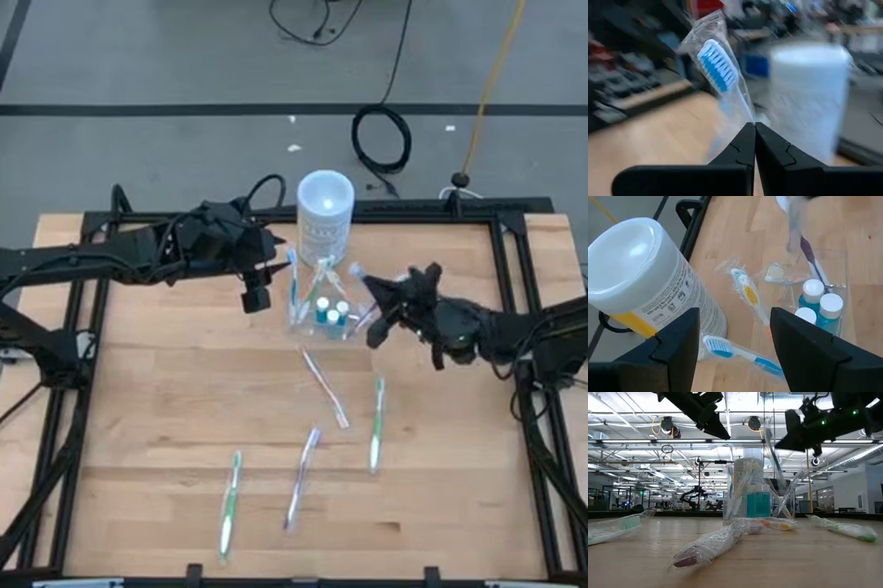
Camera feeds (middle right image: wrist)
Quick check: fingertips to the small blue white-capped tubes near [823, 302], along the approach axis, how far? (Unit: mm) A rough figure will do. Tell me briefly.

About 122 mm along the axis.

By how much, and which way, is the small blue white-capped tubes near [823, 302] off to the side of the gripper? (Unit: mm) A rough figure will do. Tell me briefly.

Looks like 109 mm right.

